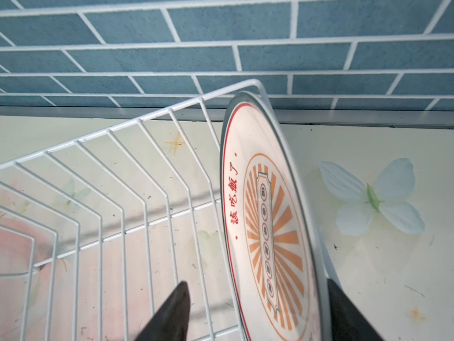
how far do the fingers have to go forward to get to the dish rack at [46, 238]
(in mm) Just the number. 146
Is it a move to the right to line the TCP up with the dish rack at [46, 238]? no
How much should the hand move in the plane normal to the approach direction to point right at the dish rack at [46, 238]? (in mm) left by 250; down by 110
